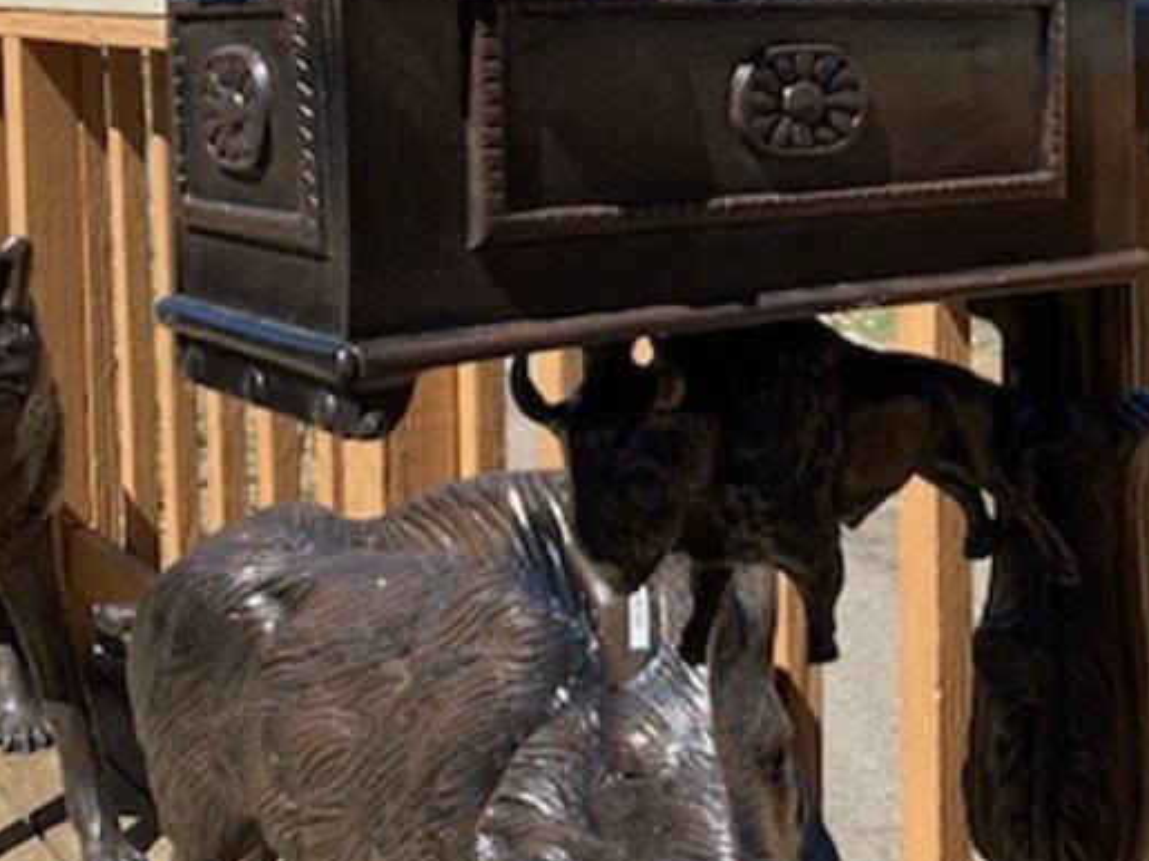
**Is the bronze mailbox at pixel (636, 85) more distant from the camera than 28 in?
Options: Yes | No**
Yes

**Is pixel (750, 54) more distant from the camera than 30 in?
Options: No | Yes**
Yes

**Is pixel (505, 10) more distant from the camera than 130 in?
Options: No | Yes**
No

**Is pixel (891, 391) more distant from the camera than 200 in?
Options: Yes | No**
No

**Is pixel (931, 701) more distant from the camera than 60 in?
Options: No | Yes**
Yes

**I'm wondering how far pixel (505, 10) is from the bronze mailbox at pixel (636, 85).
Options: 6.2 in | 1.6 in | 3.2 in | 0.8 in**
3.2 in

